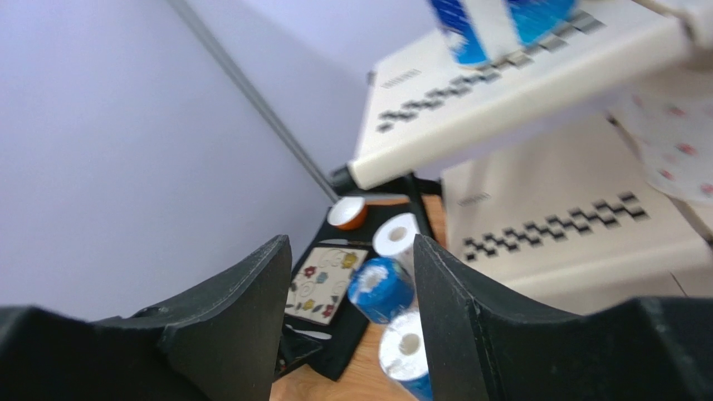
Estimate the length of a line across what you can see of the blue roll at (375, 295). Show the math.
Real size ≈ 10.7 cm
Endpoints: (361, 310), (402, 268)
Size in the image = sqrt((402 - 361)^2 + (310 - 268)^2) = 59 px
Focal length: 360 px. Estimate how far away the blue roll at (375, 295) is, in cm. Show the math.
Depth = focal length * real size / size in the image = 360 * 10.7 / 59 = 65.3 cm
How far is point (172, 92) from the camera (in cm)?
86.7
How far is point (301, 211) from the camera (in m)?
1.107
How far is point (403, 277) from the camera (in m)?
0.662
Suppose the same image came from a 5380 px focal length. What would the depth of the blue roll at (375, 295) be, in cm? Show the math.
Depth = focal length * real size / size in the image = 5380 * 10.7 / 59 = 975.7 cm
